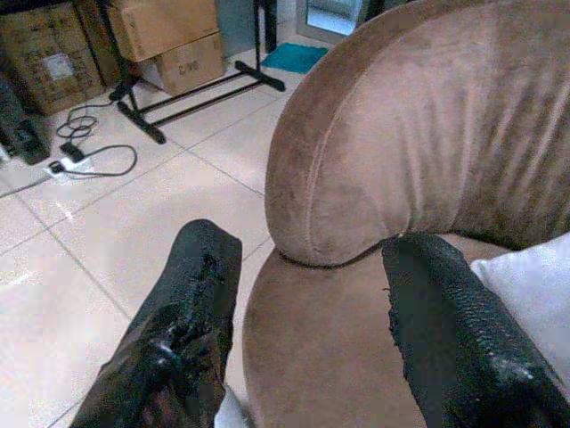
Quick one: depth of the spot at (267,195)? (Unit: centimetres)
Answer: 51.2
